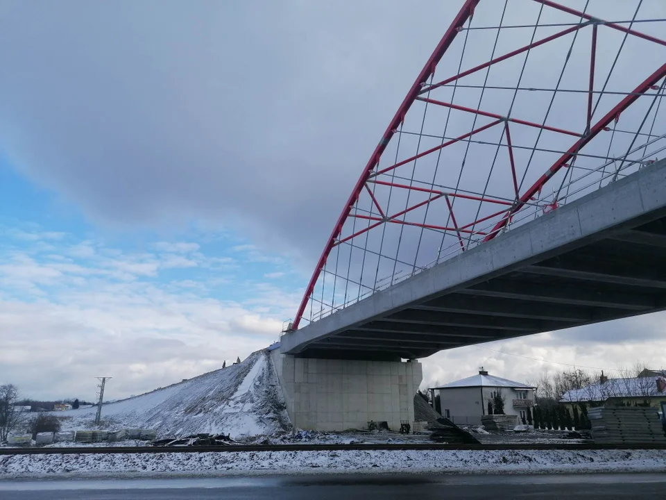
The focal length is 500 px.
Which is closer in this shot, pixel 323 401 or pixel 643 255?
pixel 643 255

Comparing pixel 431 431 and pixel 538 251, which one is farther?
pixel 431 431

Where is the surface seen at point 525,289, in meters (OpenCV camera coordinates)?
(7.85, 1.63, 20.50)

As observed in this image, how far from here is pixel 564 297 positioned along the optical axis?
2075 cm

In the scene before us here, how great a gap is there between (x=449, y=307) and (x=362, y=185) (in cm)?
1661

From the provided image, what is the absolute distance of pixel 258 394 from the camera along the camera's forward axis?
38.5 m

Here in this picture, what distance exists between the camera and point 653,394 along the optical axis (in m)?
67.2

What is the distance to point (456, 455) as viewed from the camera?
19531 millimetres

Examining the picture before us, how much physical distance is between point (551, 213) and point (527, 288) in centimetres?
569

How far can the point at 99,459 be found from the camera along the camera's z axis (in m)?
18.0

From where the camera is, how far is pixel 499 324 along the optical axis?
89.4 ft

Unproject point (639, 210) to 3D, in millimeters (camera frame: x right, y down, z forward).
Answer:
(7820, -1018, 12844)

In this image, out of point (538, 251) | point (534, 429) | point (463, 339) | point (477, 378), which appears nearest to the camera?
point (538, 251)

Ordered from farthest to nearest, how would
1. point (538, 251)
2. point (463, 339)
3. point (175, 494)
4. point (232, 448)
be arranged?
point (463, 339)
point (232, 448)
point (538, 251)
point (175, 494)

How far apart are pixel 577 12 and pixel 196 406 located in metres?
39.0

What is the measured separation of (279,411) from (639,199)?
98.6ft

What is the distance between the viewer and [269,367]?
142 feet

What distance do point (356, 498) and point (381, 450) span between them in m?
8.99

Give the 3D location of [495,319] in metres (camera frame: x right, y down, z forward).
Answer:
(8.78, 3.76, 27.16)

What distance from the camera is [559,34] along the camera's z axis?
22.4 metres

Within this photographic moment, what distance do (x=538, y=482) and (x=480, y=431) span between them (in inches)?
1143

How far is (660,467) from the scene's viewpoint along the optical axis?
1873 centimetres
